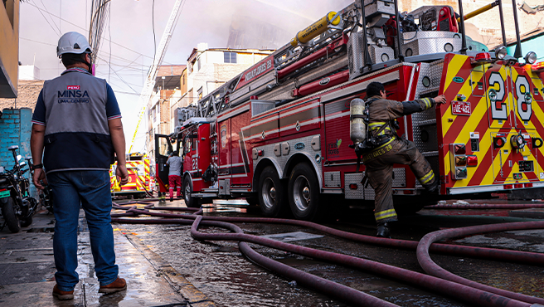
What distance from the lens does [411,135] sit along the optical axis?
17.3 ft

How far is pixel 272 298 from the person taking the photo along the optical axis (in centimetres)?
286

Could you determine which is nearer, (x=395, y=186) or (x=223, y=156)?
(x=395, y=186)

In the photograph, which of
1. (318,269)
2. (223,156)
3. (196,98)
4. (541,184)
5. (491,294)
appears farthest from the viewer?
(196,98)

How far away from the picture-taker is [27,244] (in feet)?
17.7

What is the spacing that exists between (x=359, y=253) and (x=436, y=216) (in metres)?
3.66

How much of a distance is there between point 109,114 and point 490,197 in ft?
16.2

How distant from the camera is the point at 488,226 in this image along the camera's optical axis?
14.8ft

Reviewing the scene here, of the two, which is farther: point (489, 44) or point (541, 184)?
point (489, 44)

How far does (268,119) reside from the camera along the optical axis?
27.0 feet

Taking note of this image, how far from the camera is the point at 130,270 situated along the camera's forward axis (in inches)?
145

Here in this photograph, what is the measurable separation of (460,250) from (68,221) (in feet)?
10.3

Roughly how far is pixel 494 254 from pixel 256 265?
198 centimetres

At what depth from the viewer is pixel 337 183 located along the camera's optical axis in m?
6.39

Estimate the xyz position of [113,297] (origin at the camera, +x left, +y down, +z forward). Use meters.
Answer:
(1.04, 0.95, 2.88)

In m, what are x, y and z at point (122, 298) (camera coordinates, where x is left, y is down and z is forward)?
(0.97, 0.94, 2.85)

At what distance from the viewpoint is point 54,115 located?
3.10m

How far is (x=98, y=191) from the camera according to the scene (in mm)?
3117

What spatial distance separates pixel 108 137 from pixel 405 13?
503 cm

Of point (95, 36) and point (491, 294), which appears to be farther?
point (95, 36)

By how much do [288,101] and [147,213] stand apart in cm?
344

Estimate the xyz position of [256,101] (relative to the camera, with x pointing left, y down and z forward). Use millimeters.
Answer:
(311, -1051, 8859)

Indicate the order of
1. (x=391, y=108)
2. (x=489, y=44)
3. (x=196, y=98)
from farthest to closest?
(x=196, y=98)
(x=489, y=44)
(x=391, y=108)
